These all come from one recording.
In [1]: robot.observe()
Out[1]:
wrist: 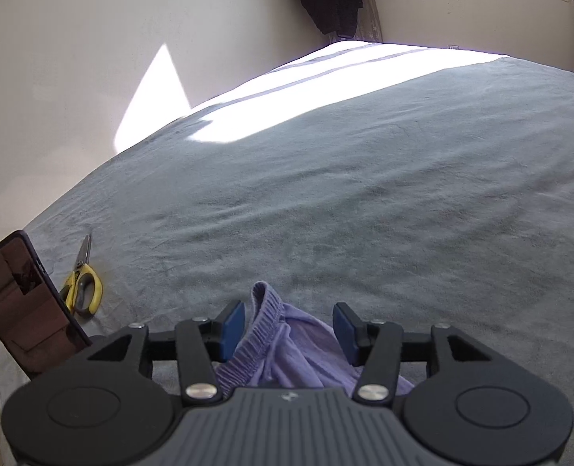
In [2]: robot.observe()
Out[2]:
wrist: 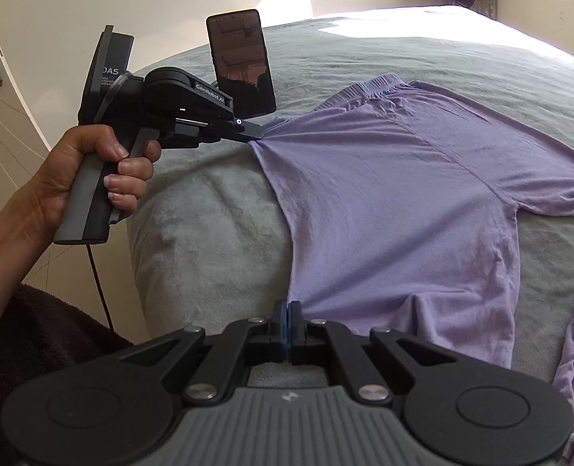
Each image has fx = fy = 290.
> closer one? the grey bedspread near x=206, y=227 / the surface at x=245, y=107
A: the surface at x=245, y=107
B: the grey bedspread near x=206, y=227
B
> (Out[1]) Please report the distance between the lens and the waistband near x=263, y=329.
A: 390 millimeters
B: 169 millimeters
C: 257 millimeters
B
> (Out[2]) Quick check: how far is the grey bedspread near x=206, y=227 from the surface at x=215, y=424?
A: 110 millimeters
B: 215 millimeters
B
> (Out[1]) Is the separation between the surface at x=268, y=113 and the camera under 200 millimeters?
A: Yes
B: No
B
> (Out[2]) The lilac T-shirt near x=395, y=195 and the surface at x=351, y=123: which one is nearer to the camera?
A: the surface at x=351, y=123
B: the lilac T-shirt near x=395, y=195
B
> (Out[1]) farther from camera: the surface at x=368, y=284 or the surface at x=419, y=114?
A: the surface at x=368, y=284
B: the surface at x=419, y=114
B
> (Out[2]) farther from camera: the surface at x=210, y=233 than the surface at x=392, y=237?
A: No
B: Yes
B
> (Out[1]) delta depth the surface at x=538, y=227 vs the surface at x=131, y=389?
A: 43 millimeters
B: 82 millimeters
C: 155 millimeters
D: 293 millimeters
C
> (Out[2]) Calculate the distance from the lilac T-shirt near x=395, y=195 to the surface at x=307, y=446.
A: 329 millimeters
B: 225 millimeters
B
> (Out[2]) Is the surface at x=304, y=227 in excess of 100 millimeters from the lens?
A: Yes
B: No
A
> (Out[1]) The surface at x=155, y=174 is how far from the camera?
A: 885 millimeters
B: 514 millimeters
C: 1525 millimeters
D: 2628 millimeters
B
